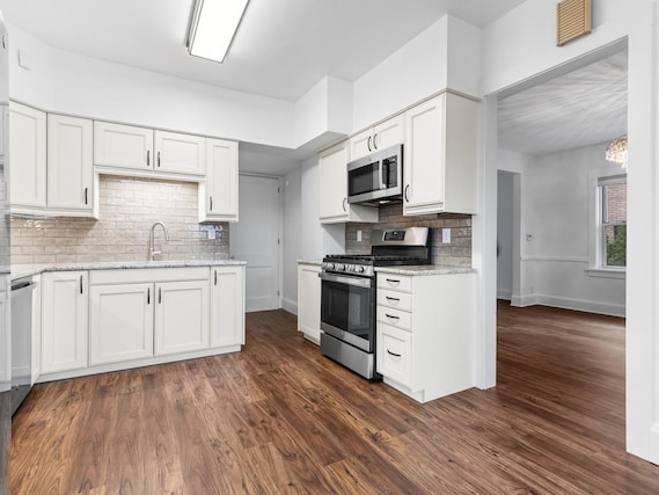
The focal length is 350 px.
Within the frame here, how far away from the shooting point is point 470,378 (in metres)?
2.68

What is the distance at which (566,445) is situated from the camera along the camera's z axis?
1.89 meters

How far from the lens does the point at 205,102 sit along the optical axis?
3.57 m

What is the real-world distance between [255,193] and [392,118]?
9.99 ft

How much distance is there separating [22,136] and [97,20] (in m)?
1.07

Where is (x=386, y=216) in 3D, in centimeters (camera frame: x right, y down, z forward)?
(59, -33, 371)

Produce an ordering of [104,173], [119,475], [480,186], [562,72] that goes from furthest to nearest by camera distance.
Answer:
[104,173]
[480,186]
[562,72]
[119,475]

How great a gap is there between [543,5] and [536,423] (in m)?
2.55

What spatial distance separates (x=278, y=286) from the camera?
5820 millimetres

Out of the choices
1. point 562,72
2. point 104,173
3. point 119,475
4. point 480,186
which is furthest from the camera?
point 104,173

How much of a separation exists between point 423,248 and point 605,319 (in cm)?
374

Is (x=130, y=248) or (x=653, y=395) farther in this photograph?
(x=130, y=248)

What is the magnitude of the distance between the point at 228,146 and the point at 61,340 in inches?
89.2

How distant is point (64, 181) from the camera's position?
299 centimetres

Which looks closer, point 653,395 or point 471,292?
point 653,395

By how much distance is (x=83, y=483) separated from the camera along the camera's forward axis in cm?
156

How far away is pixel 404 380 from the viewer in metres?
2.46

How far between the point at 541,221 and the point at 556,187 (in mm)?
624

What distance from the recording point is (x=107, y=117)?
10.3 feet

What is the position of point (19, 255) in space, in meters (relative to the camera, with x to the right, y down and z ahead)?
(-2.63, 0.07, 2.96)

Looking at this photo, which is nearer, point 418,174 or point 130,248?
point 418,174

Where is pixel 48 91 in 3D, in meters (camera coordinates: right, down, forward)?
(-2.33, -1.29, 2.90)

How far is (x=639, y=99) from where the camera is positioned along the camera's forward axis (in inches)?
70.0
